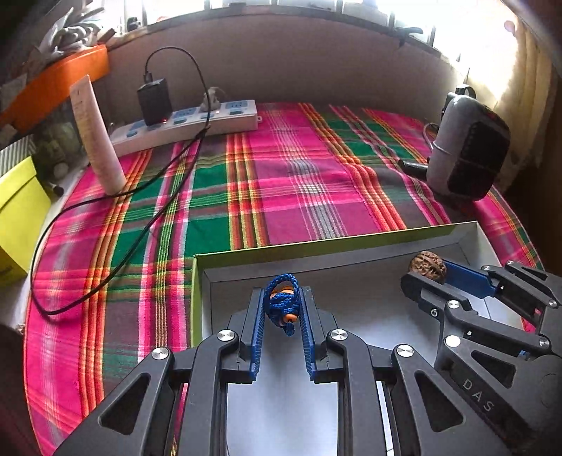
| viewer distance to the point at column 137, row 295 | 13.3 cm. |
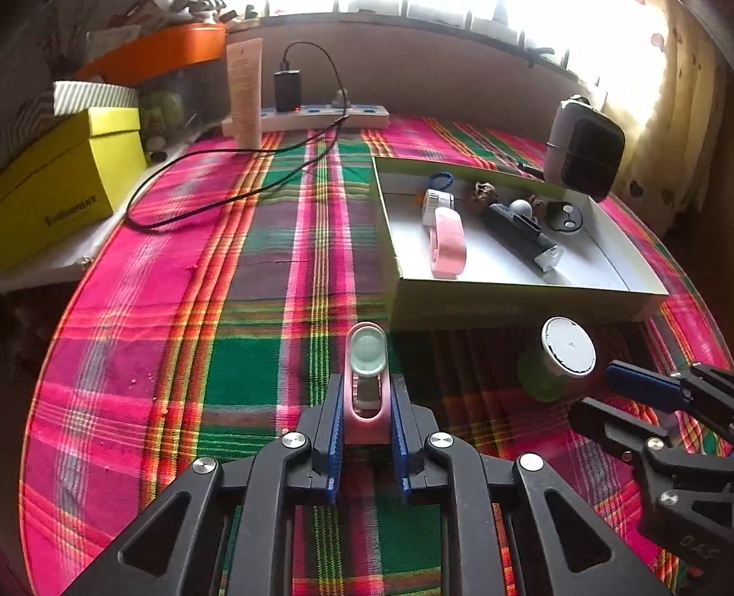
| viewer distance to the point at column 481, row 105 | 51.3 cm. |
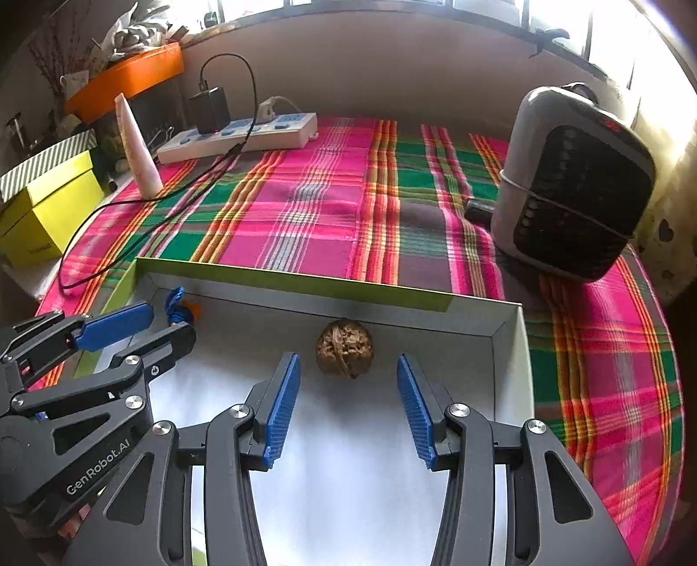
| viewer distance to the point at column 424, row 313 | 13.3 cm. |
